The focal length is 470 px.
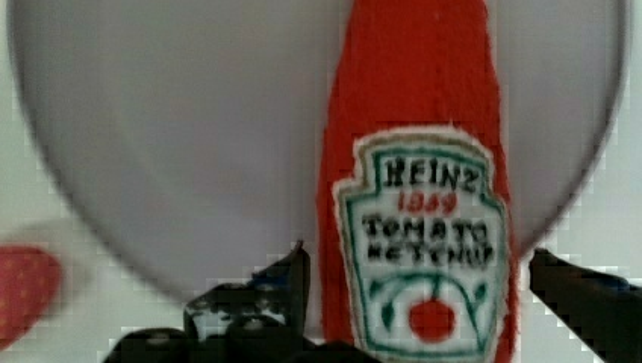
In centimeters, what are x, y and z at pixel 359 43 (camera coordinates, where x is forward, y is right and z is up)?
(17.6, 1.2, 5.1)

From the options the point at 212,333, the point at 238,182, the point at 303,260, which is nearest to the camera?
the point at 212,333

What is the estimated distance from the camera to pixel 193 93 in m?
0.201

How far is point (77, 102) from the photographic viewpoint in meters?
0.199

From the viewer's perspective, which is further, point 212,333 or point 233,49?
point 233,49

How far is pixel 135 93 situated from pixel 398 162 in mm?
117

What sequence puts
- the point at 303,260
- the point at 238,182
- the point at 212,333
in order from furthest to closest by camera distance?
the point at 238,182
the point at 303,260
the point at 212,333

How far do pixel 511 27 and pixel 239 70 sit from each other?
11.7 centimetres

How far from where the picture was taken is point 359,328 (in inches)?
6.39

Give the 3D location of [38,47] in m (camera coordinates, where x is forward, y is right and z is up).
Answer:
(0.198, -0.122, 0.055)

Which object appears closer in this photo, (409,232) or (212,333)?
(212,333)

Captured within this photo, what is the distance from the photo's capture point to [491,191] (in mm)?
165

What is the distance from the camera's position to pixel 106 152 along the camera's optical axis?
7.82 inches

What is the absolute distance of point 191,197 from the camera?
199 mm

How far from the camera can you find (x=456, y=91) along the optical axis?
0.550 ft

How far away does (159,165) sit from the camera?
200 millimetres

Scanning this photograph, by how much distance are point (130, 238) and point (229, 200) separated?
4.4cm

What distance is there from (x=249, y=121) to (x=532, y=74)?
12.2cm

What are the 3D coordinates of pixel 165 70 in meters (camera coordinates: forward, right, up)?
(0.201, -0.069, 0.046)

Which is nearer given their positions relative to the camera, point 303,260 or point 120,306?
point 303,260

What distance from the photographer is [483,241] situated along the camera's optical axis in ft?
0.532

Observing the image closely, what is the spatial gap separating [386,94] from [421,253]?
58 millimetres

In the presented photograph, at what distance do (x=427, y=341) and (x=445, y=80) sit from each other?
0.298ft
